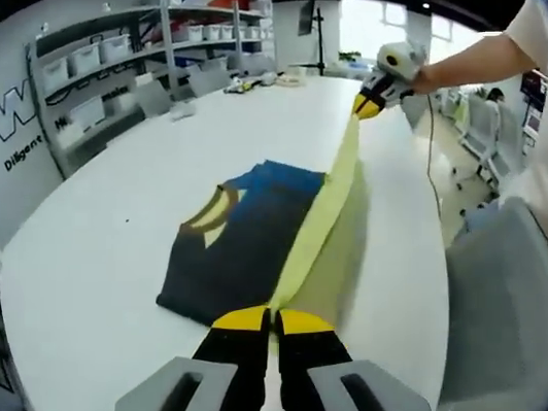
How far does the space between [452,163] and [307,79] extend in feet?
6.977

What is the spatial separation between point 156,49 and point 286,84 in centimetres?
159.3

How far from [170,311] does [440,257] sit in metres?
0.420

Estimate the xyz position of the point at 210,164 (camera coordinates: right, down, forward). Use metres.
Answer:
(-0.158, -0.103, 0.525)

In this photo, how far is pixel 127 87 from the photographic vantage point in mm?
1984

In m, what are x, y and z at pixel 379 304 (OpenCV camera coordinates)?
(0.137, 0.127, 0.239)

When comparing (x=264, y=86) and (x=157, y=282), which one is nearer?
(x=157, y=282)

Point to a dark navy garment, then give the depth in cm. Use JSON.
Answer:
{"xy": [240, 247], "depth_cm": 32.0}

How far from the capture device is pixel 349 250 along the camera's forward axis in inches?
12.13

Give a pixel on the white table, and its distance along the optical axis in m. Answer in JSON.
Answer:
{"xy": [96, 242], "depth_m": 0.337}

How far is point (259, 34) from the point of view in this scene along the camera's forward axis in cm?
329.4

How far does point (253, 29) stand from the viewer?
307.3 cm

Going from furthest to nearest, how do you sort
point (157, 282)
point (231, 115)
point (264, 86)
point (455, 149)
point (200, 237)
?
point (455, 149) > point (264, 86) > point (231, 115) > point (200, 237) > point (157, 282)

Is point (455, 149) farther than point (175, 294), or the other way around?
point (455, 149)

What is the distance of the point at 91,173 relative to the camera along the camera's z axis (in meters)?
0.581

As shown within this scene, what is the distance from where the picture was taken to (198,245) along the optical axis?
32.5 centimetres

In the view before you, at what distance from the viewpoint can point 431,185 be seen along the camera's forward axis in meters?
0.421

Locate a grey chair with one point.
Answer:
[508, 304]

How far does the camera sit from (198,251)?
316 mm

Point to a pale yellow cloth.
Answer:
[329, 228]

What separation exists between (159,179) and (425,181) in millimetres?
654
